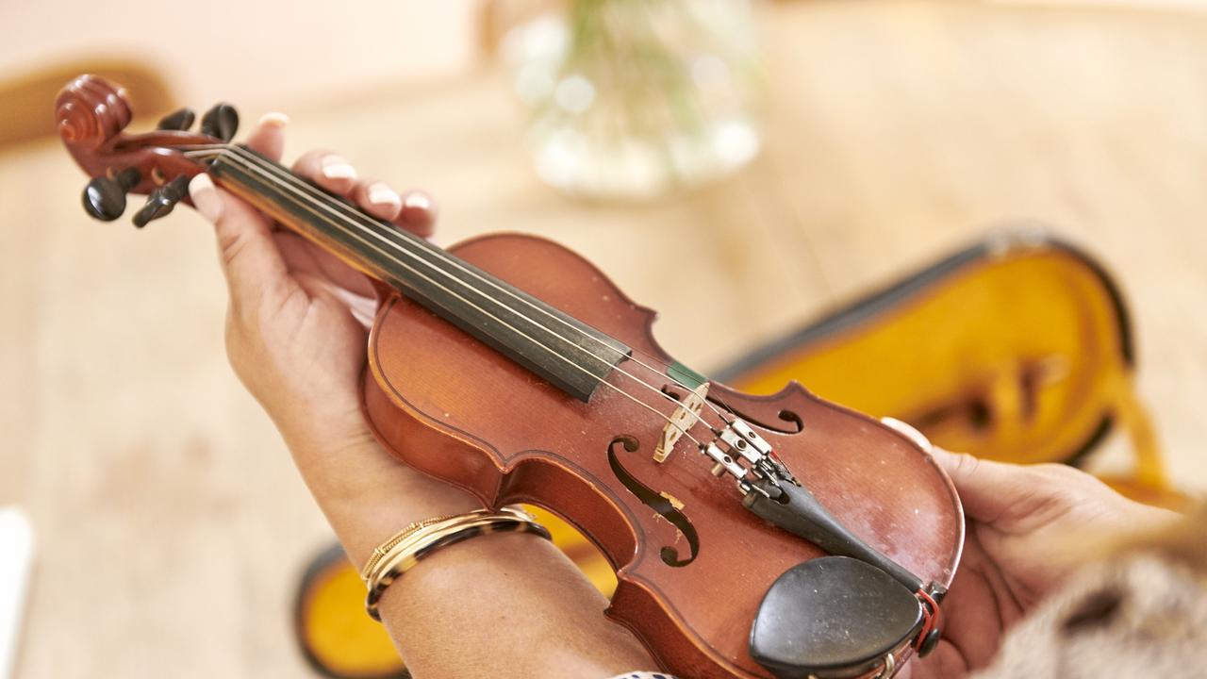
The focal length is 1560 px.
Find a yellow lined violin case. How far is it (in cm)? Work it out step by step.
Pixel: (910, 364)
Opposite edges: (294, 618), (1128, 316)
Span in pixels = sqrt((1128 - 294)^2 + (618 - 316)^2) = 887 px
Real span: about 42.1 cm
Distance = focal length * real span / span in pixels = 1560 * 42.1 / 887 = 74.0 cm
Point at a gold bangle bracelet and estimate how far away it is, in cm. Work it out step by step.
Pixel: (431, 542)
Opposite edges: (361, 574), (522, 511)
Span in pixels = sqrt((522 - 361)^2 + (574 - 511)^2) = 173 px
Real span: about 5.9 cm
Distance = focal length * real span / span in pixels = 1560 * 5.9 / 173 = 53.2 cm
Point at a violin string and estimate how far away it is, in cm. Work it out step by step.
Pixel: (504, 289)
Opposite edges: (228, 144), (728, 423)
Span in pixels = sqrt((728 - 228)^2 + (423 - 144)^2) = 573 px
Real span: about 20.5 cm
Distance = focal length * real span / span in pixels = 1560 * 20.5 / 573 = 55.8 cm
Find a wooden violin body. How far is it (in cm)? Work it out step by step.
Pixel: (582, 481)
Opposite edges: (370, 346), (949, 583)
Span in pixels = sqrt((949 - 370)^2 + (583 - 346)^2) = 626 px
Real span: about 20.5 cm
Distance = focal length * real span / span in pixels = 1560 * 20.5 / 626 = 51.1 cm
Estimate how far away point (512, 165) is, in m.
0.913
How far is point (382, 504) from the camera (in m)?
0.544
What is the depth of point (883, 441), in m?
0.511
